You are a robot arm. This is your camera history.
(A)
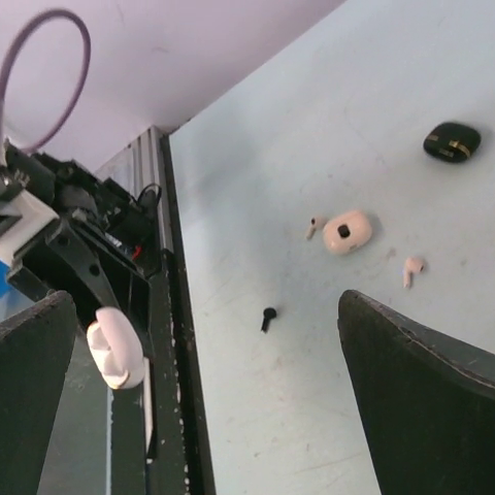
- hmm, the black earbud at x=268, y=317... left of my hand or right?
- Right.
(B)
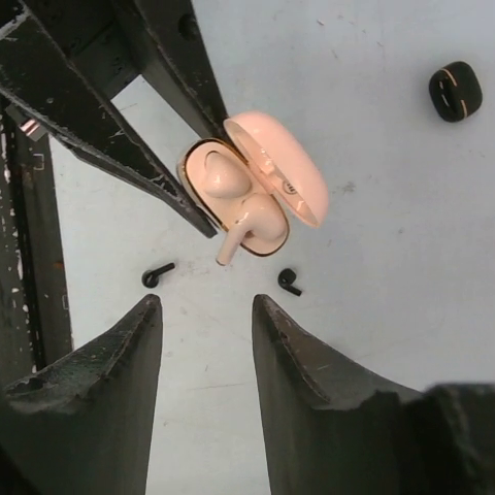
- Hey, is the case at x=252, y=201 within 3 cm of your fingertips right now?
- No.
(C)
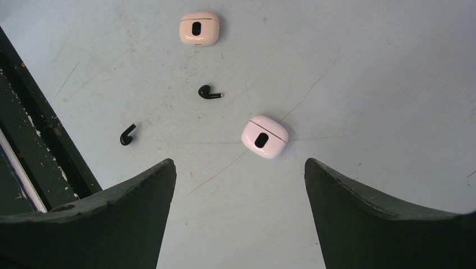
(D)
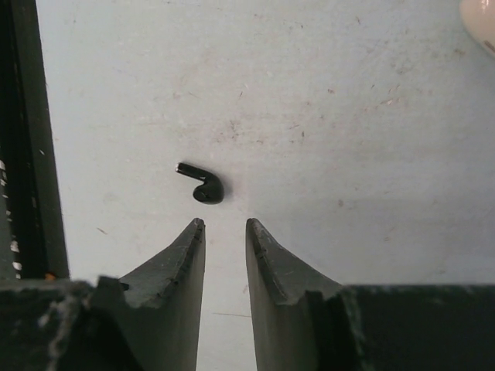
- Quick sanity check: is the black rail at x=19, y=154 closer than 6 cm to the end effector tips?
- No.
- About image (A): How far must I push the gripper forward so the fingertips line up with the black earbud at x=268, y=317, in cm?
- Around 18.8 cm to go.
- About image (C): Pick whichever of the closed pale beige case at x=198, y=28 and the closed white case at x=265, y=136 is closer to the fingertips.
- Pretty sure it's the closed white case.
